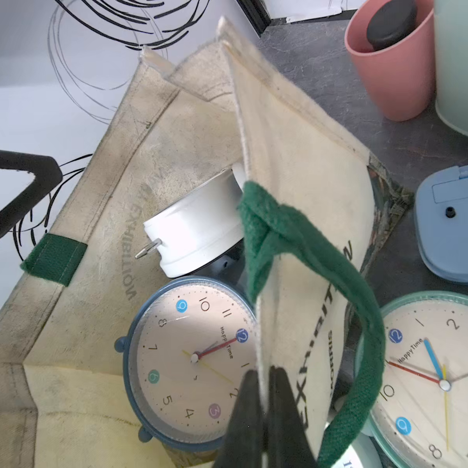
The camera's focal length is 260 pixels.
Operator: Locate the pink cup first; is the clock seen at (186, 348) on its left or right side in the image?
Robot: Left.
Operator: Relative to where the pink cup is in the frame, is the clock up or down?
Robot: Down.
